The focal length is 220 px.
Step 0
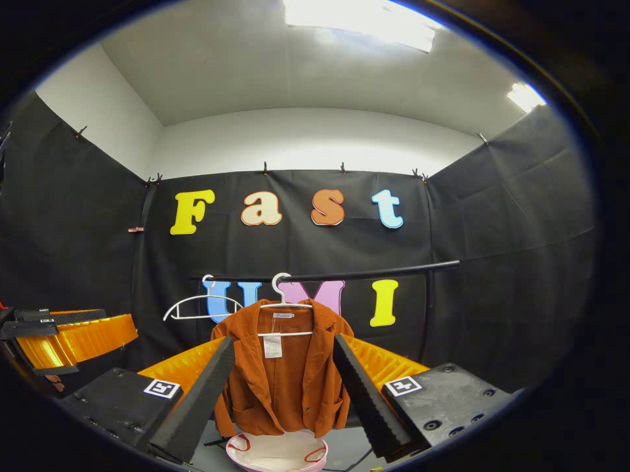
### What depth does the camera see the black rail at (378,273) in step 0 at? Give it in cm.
41 centimeters

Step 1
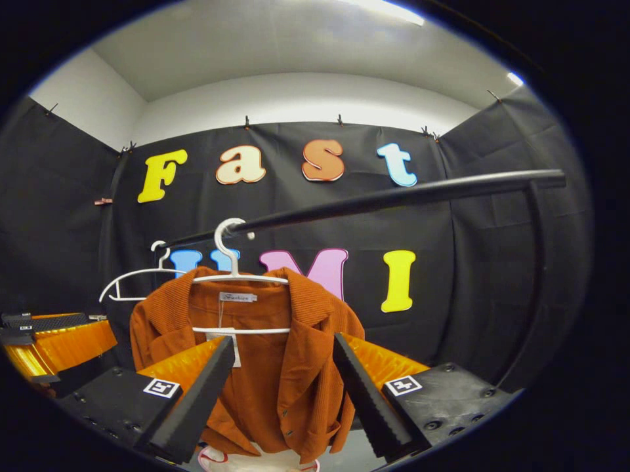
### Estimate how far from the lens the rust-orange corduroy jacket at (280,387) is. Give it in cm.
25 centimeters

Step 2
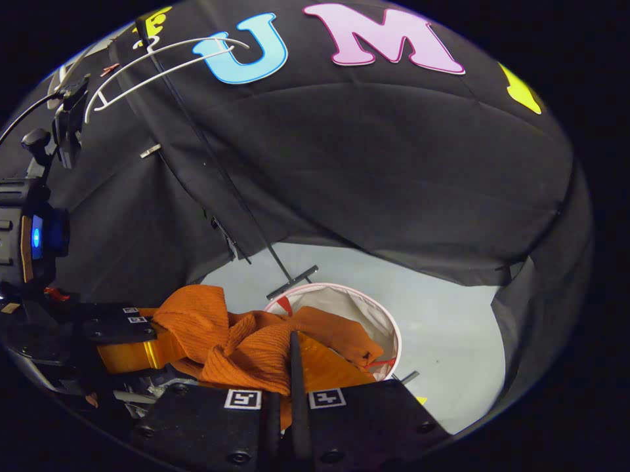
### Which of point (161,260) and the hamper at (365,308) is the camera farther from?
point (161,260)

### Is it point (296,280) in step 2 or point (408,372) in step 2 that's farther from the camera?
point (296,280) in step 2

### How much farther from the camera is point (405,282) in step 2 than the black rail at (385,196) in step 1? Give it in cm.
83 centimeters

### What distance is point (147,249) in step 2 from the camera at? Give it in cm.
86 centimeters

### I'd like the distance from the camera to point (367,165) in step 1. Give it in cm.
95 centimeters

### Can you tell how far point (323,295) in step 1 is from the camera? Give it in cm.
30 centimeters

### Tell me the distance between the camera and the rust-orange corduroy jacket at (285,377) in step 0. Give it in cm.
48 centimeters

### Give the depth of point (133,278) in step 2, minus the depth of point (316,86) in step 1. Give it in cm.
-66 centimeters

